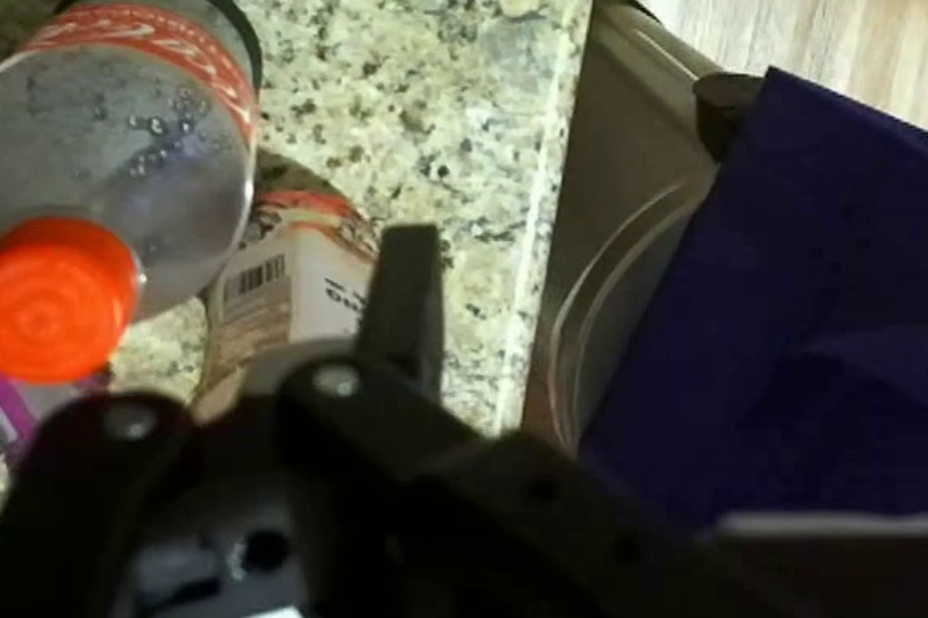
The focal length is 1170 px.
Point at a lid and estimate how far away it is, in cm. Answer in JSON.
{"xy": [51, 293], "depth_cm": 22.4}
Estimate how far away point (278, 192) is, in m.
0.455
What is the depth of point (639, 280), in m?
0.750
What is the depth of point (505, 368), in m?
0.505
